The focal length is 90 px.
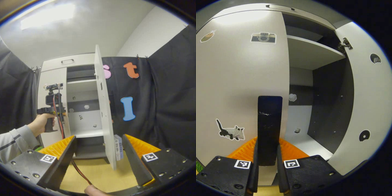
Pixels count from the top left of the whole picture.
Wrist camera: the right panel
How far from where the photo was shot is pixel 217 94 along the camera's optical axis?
9.2 centimetres

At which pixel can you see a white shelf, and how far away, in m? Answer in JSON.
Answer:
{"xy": [313, 52], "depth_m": 0.252}

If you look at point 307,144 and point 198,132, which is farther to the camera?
point 307,144

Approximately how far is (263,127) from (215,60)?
0.145 meters

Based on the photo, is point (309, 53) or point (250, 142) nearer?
point (250, 142)

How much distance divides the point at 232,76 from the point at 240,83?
18mm

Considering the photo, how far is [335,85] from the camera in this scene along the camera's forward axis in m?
0.334

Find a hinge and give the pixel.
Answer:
(344, 44)

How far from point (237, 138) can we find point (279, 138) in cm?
7.1

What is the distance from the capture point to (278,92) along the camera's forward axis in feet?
0.414

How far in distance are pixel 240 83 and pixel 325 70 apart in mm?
379

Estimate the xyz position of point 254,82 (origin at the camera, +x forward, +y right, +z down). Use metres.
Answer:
(0.113, -0.055, -0.025)

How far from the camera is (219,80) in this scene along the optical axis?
0.092 meters

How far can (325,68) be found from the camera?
377 mm

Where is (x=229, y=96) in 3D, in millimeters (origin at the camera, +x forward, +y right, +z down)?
(100, -92, -2)

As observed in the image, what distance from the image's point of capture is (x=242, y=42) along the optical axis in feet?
0.334

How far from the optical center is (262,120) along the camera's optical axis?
9.9 centimetres

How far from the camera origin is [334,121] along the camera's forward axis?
33.1 cm

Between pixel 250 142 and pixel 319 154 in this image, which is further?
pixel 319 154
